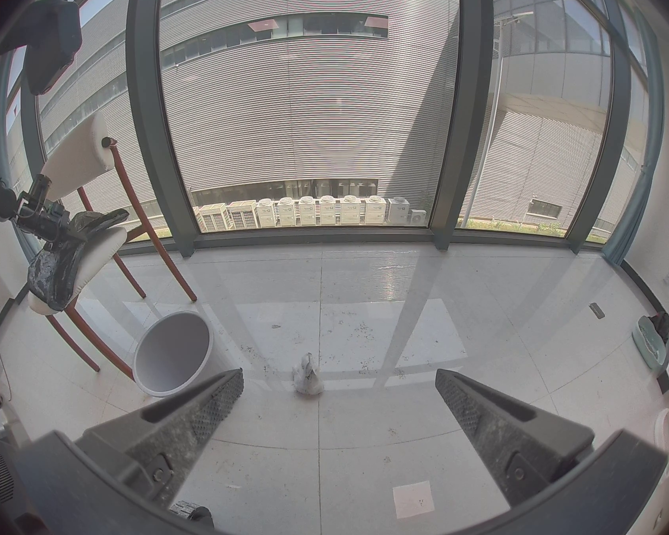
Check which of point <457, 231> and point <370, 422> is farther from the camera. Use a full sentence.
Comparing how far point <457, 231> and point <370, 422> are from the camera, the farther is point <457, 231>.
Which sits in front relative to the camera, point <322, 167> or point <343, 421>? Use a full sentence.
Of point <322, 167> and point <343, 421>, the shallower in depth is point <343, 421>.
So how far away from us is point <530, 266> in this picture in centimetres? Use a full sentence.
The range from the camera to point <530, 266> is 96.0 centimeters.
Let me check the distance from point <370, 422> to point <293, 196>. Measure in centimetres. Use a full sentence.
Taking depth into account, point <370, 422> and point <293, 196> are 104.0 centimeters apart.
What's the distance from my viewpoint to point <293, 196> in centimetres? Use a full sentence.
Along the camera's viewing axis, point <293, 196> is 105.9 centimeters out.
